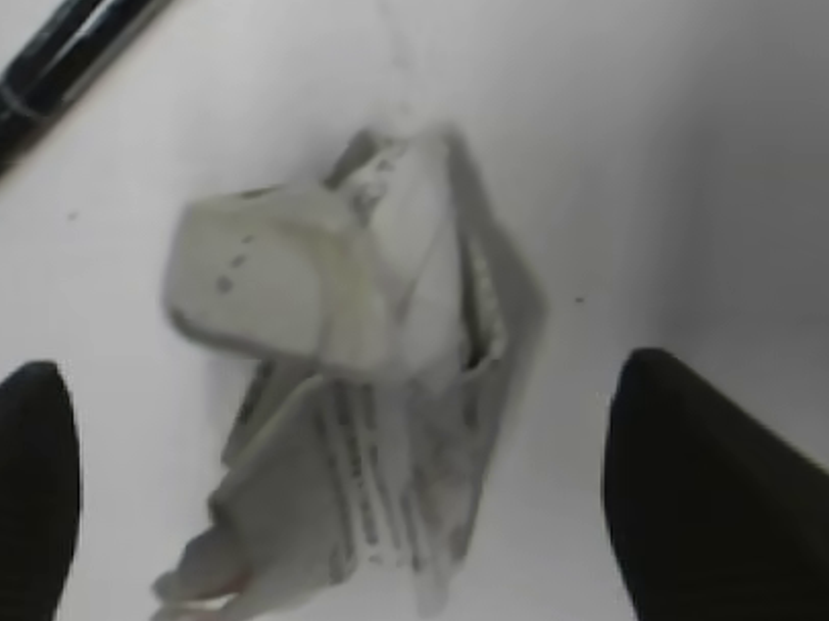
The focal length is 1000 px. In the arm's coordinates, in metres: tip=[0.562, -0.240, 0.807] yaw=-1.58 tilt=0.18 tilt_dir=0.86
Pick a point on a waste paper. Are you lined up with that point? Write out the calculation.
Waste paper: pixel (352, 387)
Going straight down, the gripper lands at: (351, 410)
Offset right in the picture ~ 0.000 m
Offset up in the picture ~ 0.004 m
Picture right, in the arm's axes = (cos(yaw), sin(yaw)) = (cos(-1.58), sin(-1.58)) = (-0.009, -1.000)
Picture up, in the arm's axes = (-sin(yaw), cos(yaw)) = (1.000, -0.009)
Move = offset right * picture right + offset up * picture up = 0.000 * (-0.009, -1.000) + 0.004 * (1.000, -0.009) = (0.004, 0.000) m
New position = tip + move = (0.562, -0.240) + (0.004, 0.000) = (0.566, -0.240) m
Distance to move = sqrt(0.004**2 + 0.000**2) = 0.004 m
Lined up (within 0.02 m)? 0.004 < 0.02, so yes
